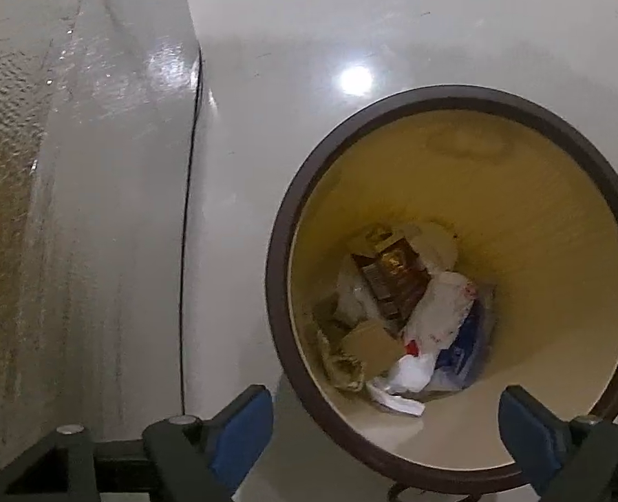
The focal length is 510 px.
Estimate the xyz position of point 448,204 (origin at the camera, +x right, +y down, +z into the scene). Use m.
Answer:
(0.129, -0.044, 0.467)

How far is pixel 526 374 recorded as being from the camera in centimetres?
41.1

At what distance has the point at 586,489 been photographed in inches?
2.67

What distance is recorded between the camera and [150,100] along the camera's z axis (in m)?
0.358

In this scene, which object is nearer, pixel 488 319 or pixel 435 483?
pixel 435 483

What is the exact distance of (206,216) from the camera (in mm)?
557

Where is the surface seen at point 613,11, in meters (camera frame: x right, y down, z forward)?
(0.458, -0.387, 0.638)

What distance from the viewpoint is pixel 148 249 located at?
0.386 metres

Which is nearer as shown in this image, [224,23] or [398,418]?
[398,418]

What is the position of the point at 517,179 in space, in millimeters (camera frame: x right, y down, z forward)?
(160, -57, 374)

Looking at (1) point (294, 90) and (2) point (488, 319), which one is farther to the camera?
(1) point (294, 90)

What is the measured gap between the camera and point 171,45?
41.7 cm

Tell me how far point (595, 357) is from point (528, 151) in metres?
0.157

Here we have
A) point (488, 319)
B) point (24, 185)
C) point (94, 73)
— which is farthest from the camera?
point (488, 319)

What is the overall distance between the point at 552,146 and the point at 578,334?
0.493ft

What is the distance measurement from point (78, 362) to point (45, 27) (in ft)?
0.506

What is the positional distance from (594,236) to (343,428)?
227mm

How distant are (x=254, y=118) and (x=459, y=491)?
452 millimetres

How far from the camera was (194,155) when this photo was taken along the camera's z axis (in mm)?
568

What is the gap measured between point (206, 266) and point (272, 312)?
28.4 cm

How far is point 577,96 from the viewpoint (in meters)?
0.604

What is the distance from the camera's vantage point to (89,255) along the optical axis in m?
0.249

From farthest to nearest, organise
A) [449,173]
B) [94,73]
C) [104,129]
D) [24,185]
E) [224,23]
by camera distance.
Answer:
[224,23]
[449,173]
[104,129]
[94,73]
[24,185]
